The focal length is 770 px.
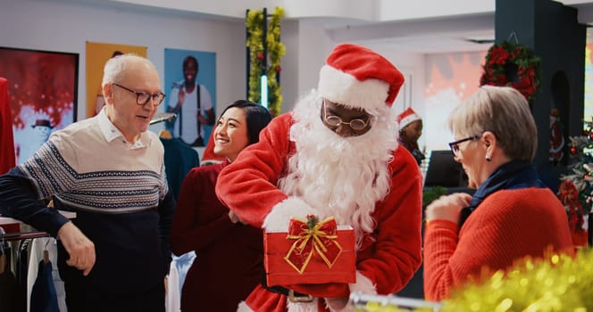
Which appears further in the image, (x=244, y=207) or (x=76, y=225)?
(x=76, y=225)

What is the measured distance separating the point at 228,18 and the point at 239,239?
7185 millimetres

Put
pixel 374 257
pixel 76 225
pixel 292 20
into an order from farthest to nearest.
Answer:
1. pixel 292 20
2. pixel 76 225
3. pixel 374 257

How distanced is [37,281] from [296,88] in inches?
291

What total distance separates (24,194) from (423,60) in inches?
546

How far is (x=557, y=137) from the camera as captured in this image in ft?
29.2

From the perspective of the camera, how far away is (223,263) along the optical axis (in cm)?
292

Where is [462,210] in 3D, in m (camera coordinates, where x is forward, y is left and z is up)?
(2.05, -0.44, -0.15)

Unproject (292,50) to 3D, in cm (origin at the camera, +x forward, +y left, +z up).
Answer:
(1012, 5, 139)

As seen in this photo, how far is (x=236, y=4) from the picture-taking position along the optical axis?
9.56 metres

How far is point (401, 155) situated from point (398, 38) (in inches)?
351

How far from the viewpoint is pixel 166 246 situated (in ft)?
10.1

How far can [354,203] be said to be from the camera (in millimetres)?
2324

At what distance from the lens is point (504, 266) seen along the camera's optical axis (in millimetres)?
1868

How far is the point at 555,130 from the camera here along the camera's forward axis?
29.0 feet

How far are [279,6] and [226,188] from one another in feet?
25.3

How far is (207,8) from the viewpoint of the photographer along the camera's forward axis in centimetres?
926

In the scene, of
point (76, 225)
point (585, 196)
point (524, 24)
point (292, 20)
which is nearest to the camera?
point (76, 225)

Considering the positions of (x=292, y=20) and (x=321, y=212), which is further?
(x=292, y=20)

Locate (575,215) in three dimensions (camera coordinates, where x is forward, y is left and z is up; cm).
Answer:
(693, -251, -53)

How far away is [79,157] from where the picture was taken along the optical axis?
2.75 metres

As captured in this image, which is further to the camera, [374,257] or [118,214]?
[118,214]

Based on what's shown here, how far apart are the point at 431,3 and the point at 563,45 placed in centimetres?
170
